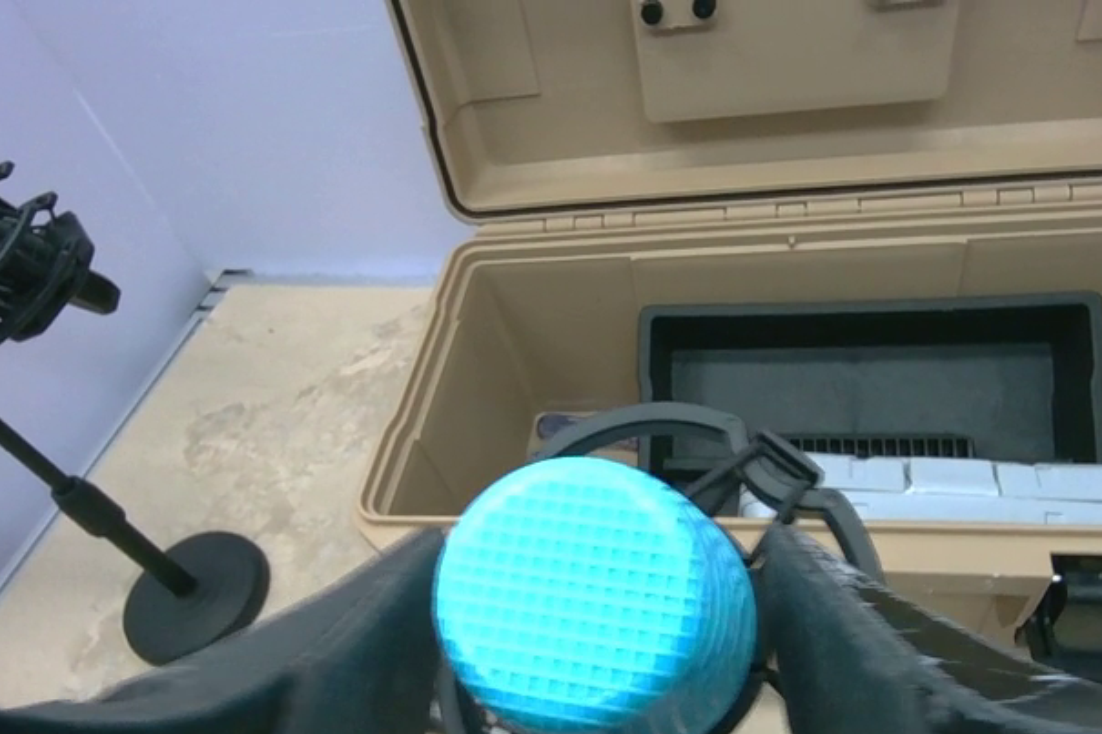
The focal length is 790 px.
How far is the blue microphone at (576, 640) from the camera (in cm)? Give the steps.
True size ≈ 3.6 cm
Edge pixels: (515, 732), (675, 492)
Size in pixels = sqrt((675 - 515)^2 + (732 - 492)^2) = 288 px
Distance from the camera = focal length * true size / size in pixels = 790 * 3.6 / 288 = 9.9 cm
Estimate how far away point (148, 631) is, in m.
0.574
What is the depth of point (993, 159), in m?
0.462
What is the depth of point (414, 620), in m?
0.124
